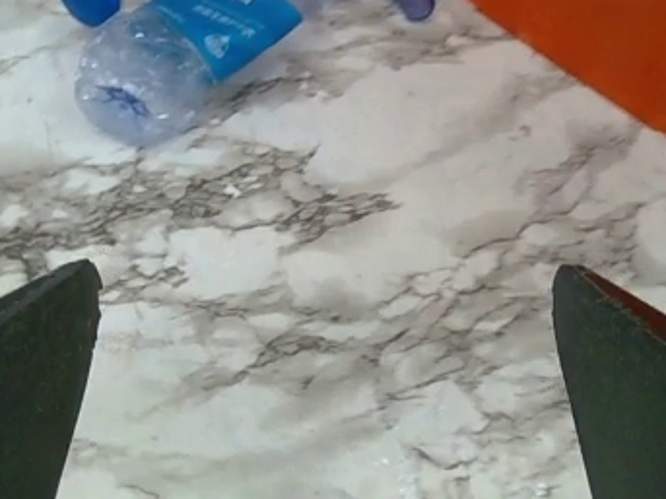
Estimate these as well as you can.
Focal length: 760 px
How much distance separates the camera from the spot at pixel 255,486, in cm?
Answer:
34.8 cm.
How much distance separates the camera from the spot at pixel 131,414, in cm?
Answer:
35.4 cm.
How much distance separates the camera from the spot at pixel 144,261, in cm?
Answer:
38.9 cm.
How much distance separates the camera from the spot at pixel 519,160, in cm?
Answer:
45.3 cm.
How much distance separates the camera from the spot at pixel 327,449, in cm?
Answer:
35.9 cm.
